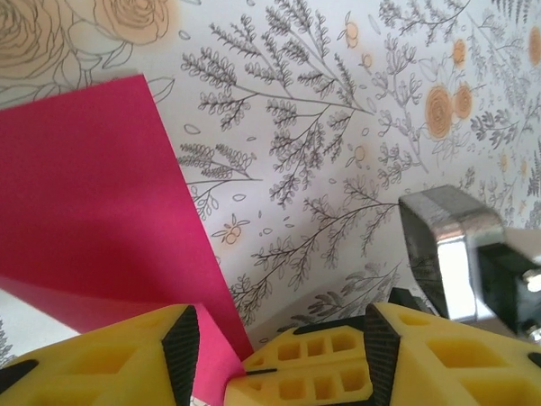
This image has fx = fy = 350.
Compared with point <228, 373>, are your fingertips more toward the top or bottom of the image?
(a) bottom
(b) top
(b) top

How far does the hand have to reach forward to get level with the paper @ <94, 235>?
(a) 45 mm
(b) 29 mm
(b) 29 mm

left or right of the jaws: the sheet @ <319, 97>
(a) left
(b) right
(b) right

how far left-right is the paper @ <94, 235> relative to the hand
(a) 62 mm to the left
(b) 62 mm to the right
(a) 62 mm to the left

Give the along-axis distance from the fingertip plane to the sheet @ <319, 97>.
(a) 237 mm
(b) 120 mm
(b) 120 mm

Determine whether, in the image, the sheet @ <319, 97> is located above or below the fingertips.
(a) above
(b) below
(a) above

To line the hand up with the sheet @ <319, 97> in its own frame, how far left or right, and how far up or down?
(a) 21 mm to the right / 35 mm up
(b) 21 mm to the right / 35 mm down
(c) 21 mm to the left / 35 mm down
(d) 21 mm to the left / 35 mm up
(a) 21 mm to the right / 35 mm up

